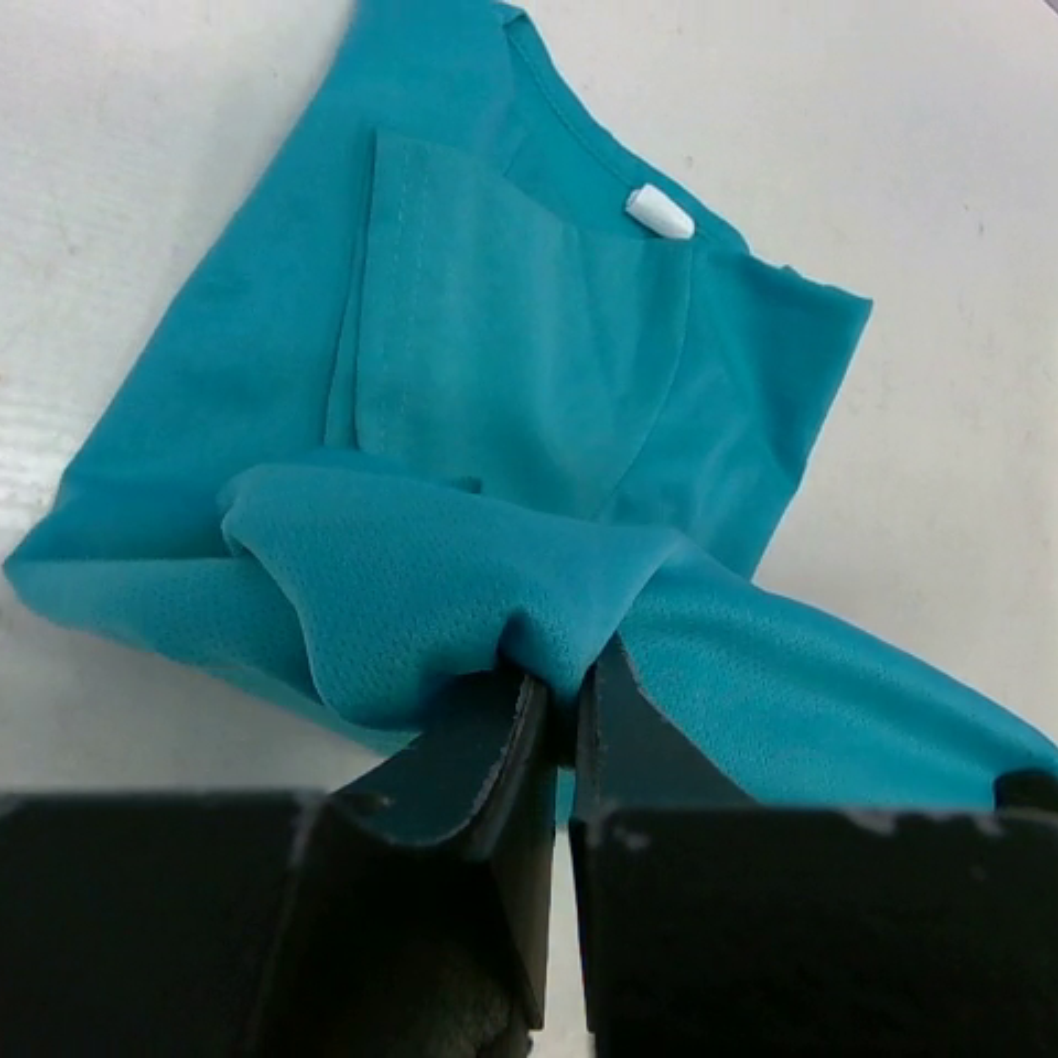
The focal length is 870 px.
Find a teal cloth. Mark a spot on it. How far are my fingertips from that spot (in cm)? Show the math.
Where the fingertips would meet: pixel (579, 639), depth ≈ 14.9 cm
Teal cloth: pixel (444, 424), depth ≈ 27.7 cm
Ahead = object depth - fingertip depth = 27.7 - 14.9 = 12.8 cm
Right of the fingertips ≈ -4.7 cm
Down from the fingertips ≈ -5.4 cm
Straight-line distance = sqrt(ahead^2 + right^2 + down^2) = sqrt(12.8^2 + (-4.7)^2 + (-5.4)^2) = 14.7 cm
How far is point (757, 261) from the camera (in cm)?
36.5
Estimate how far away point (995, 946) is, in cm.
3.0
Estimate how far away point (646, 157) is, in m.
0.34
